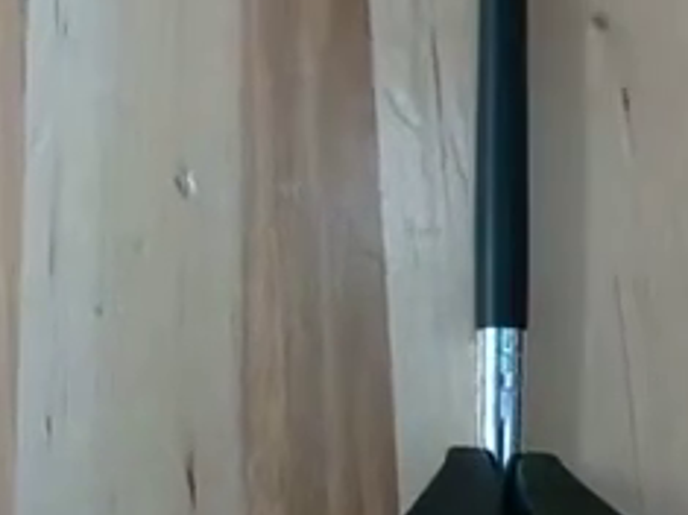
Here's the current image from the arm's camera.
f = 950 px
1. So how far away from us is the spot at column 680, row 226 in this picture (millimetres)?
95 mm
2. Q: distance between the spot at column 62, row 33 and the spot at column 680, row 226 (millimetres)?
66 mm
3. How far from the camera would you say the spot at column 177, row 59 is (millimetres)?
101 mm
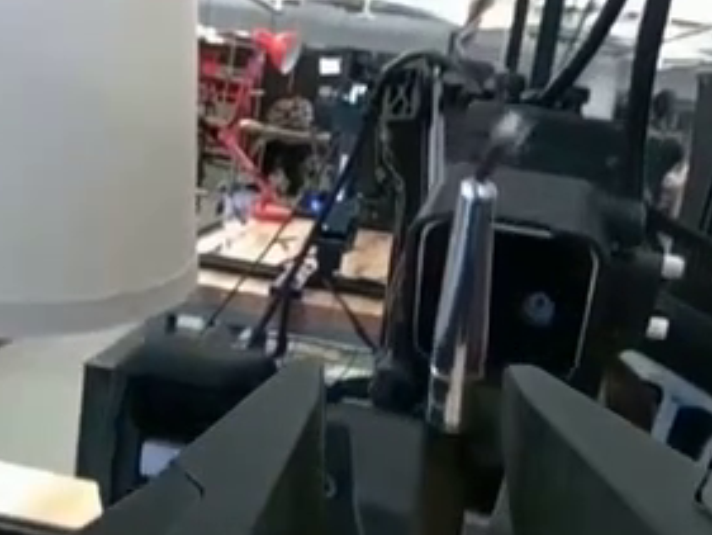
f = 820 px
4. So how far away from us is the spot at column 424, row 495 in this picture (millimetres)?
173 mm
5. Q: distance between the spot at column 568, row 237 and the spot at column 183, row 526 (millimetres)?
147 mm
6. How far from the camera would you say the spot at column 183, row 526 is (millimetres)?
63 mm
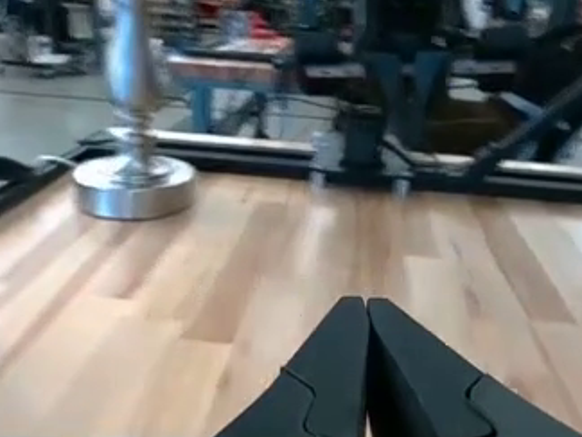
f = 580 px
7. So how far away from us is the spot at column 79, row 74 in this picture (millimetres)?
5512 mm
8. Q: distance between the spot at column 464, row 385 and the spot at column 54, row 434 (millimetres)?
312 mm
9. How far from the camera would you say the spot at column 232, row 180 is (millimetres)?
741 mm
